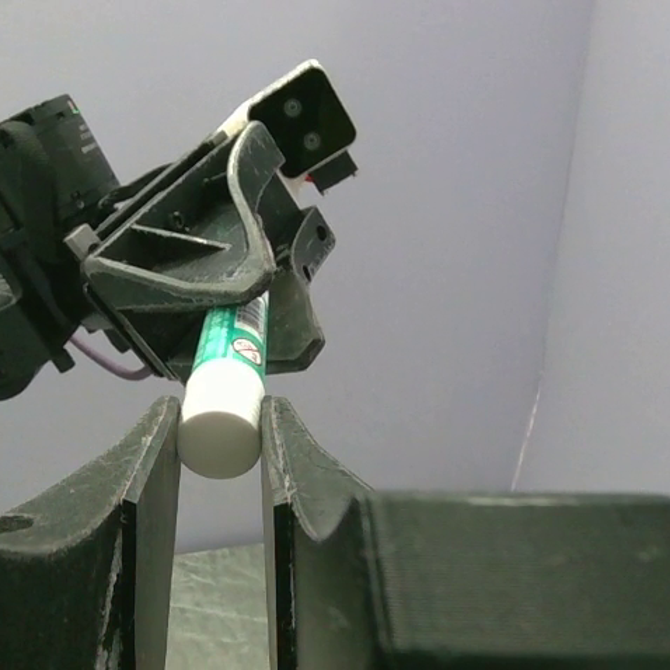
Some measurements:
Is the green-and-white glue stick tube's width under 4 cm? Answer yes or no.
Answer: Yes.
